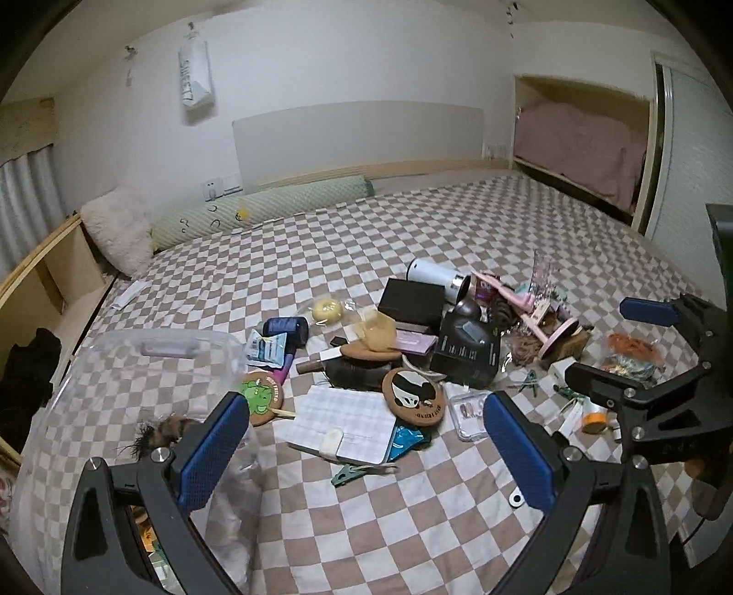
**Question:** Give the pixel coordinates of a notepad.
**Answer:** <344, 419>

